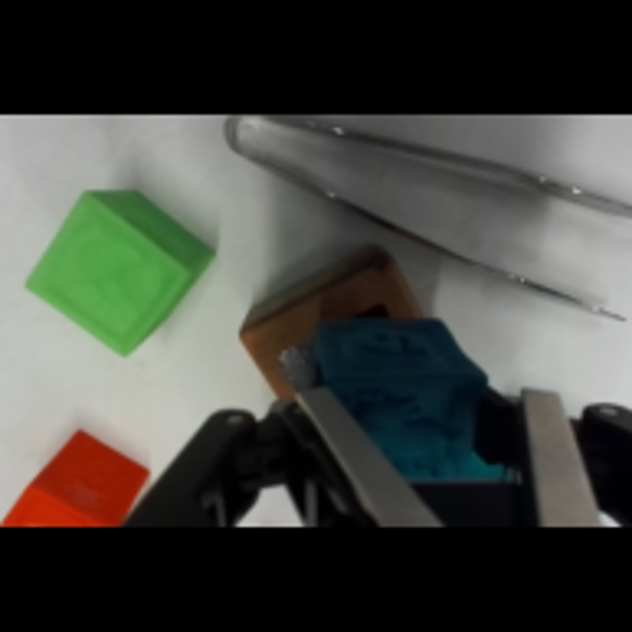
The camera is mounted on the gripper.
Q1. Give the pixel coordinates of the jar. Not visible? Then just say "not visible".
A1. not visible

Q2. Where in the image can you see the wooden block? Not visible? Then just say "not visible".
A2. x=325, y=302

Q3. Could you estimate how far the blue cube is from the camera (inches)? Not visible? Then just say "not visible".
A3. 5.1

